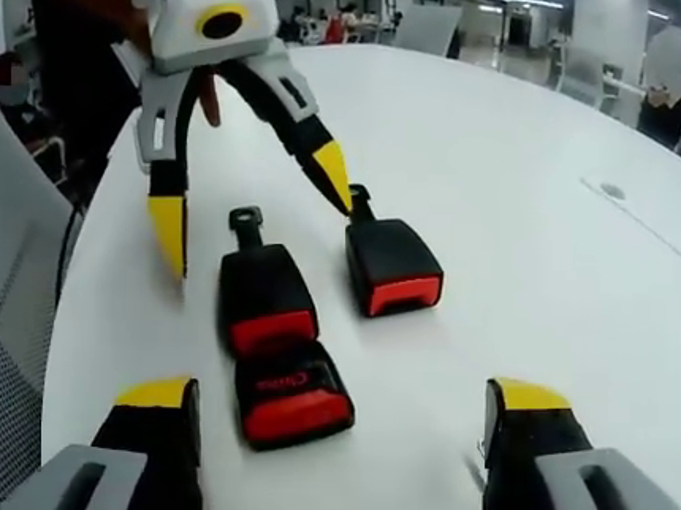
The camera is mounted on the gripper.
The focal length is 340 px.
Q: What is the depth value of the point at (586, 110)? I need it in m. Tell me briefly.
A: Around 0.728 meters.
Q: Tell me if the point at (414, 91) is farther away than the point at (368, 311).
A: Yes
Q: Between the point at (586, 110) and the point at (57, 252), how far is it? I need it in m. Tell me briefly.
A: roughly 1.205 meters
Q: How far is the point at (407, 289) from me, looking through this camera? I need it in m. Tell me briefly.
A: Close to 0.194 meters.
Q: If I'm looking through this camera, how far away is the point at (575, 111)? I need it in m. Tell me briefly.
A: It's roughly 0.685 meters from the lens.
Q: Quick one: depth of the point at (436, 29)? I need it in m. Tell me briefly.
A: That's 1.395 meters.
